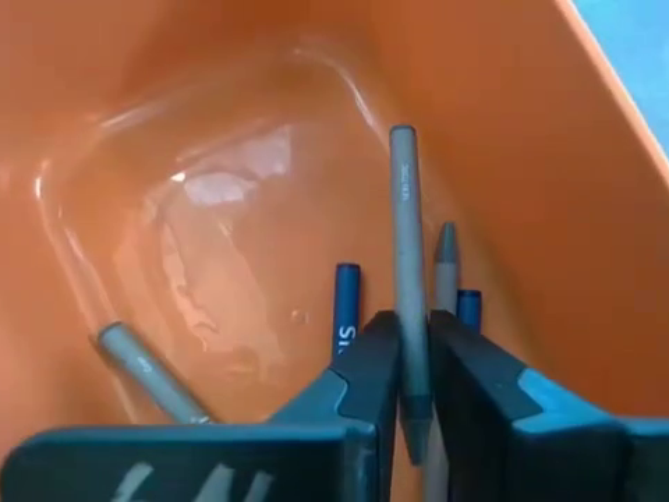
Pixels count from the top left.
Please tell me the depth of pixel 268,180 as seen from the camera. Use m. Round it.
Its depth is about 0.15 meters.
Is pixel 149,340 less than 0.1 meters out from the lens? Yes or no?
No
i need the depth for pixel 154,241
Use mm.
Somewhere near 147 millimeters.
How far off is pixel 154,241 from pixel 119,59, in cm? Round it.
I'd say 5 centimeters.
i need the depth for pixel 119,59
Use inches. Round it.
About 5 inches.
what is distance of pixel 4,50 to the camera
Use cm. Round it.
Roughly 12 centimeters.
